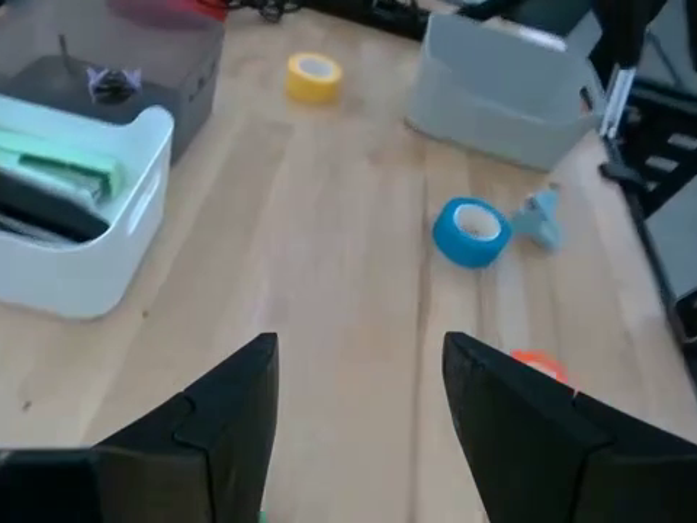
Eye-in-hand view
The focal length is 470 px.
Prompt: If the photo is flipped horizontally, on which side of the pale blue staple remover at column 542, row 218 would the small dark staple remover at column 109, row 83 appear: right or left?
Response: Right.

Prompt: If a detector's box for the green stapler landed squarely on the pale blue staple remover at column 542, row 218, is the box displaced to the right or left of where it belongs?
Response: Right.

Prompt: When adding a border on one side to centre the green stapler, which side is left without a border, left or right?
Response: Right.

